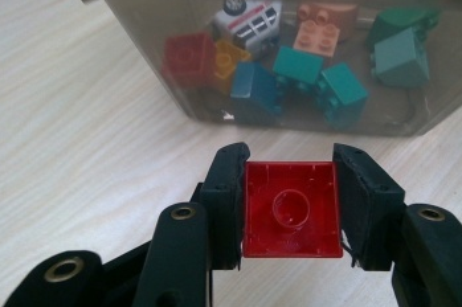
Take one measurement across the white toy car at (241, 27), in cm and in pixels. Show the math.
Physical span: about 2.8 cm
Edges: (216, 26), (278, 30)
Span in pixels = sqrt((278 - 216)^2 + (30 - 26)^2) = 62 px
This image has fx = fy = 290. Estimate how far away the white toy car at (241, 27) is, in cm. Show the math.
Distance = focal length * physical span / span in pixels = 290 * 2.8 / 62 = 13.1 cm
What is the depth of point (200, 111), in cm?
20.8
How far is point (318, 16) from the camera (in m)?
0.116
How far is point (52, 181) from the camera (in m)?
0.205
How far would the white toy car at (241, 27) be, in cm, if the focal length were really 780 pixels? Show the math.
Distance = focal length * physical span / span in pixels = 780 * 2.8 / 62 = 35.2 cm
